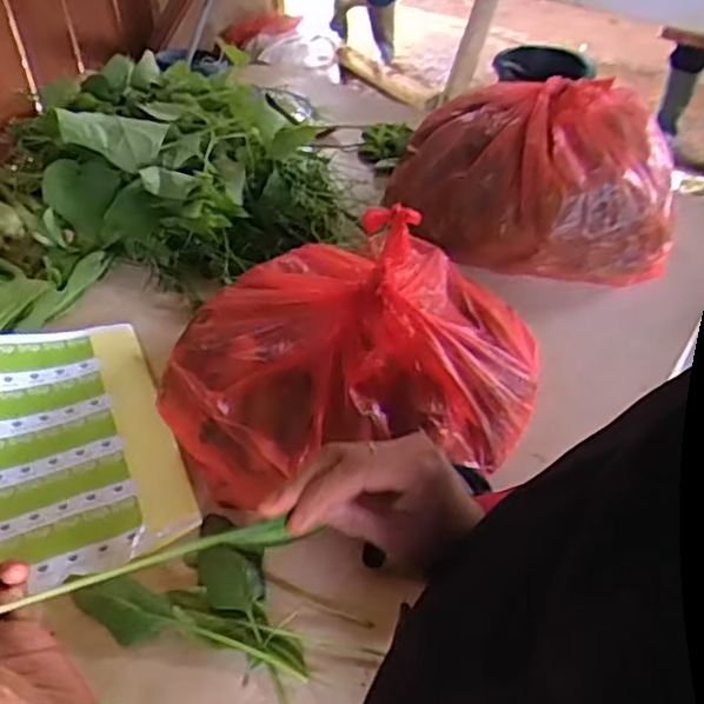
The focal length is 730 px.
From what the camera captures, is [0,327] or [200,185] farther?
[200,185]

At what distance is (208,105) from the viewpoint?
1077 millimetres

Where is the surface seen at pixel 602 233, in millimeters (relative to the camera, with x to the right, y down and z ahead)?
(312, -147, 909)

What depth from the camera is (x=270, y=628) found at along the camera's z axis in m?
0.630

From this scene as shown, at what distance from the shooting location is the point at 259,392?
0.701 meters

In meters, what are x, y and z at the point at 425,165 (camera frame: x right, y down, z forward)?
(0.100, -0.254, 0.991)

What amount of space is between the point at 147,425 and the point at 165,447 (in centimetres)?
3.8

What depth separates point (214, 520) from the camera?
703mm

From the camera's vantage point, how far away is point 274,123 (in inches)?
39.23

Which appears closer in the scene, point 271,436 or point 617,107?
point 271,436

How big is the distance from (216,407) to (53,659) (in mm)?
392

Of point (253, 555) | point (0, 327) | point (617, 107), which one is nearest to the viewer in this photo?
point (253, 555)

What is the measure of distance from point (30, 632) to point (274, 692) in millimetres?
318

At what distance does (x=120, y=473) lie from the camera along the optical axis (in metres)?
0.749

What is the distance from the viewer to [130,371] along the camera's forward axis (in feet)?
2.758

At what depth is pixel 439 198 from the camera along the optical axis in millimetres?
969

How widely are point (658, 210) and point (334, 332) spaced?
0.483 m

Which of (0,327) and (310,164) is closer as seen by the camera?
(0,327)

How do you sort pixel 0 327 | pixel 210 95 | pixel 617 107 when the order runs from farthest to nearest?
pixel 210 95
pixel 617 107
pixel 0 327

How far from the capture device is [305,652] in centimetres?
61.5

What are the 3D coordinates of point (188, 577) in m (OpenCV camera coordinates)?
(-0.149, 0.205, 0.664)

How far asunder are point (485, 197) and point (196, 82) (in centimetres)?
47.6

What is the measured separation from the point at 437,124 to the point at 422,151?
0.048 m
